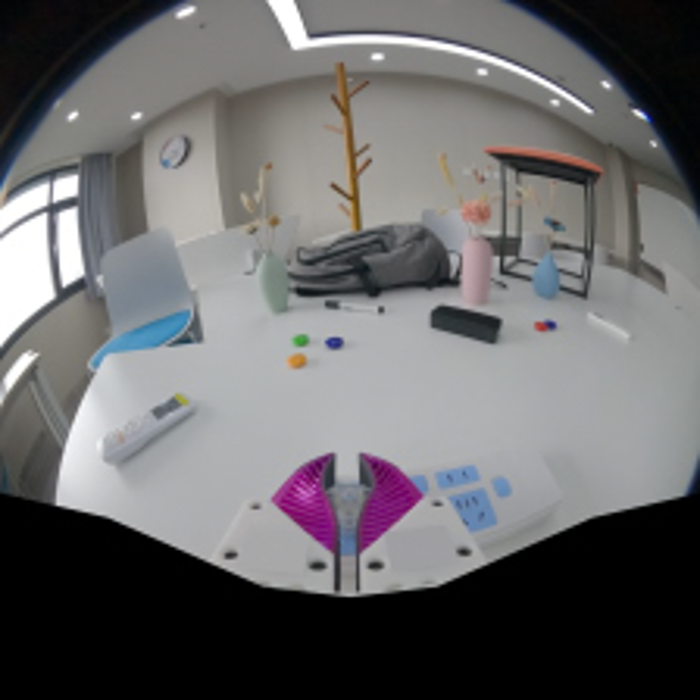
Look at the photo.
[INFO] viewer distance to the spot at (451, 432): 11 inches
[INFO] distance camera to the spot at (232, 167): 86 inches
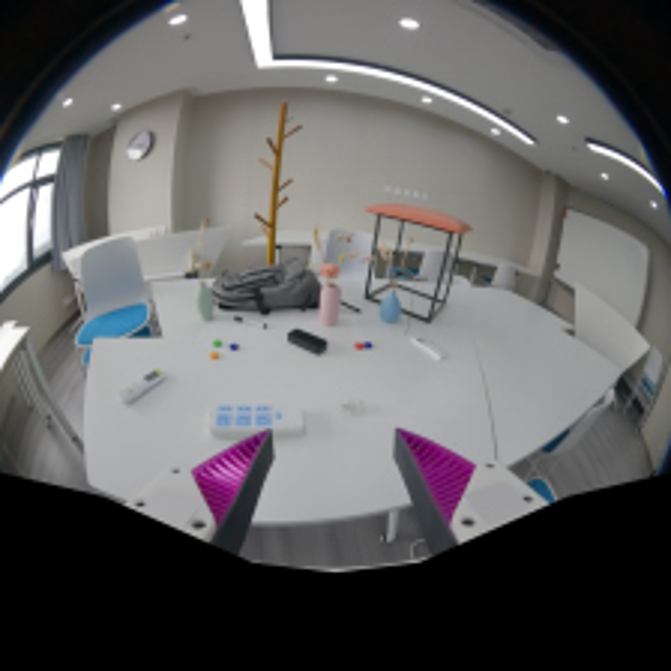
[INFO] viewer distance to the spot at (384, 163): 104 inches
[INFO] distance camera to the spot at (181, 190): 89 inches
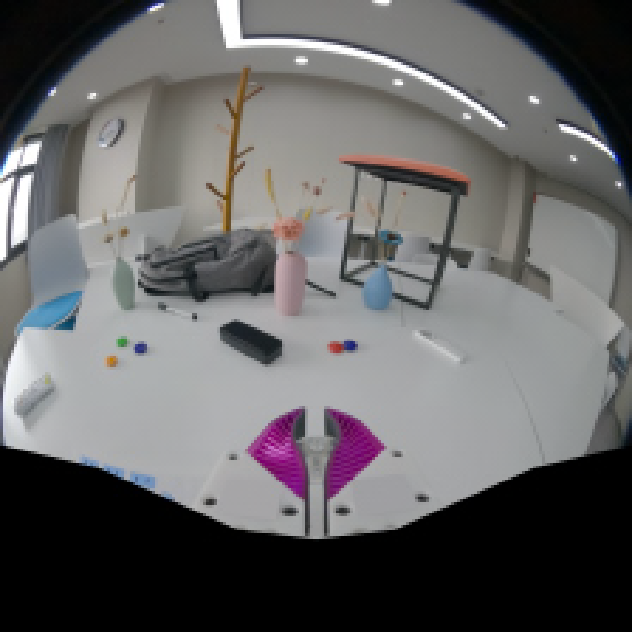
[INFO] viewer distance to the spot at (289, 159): 92 inches
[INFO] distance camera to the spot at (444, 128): 92 inches
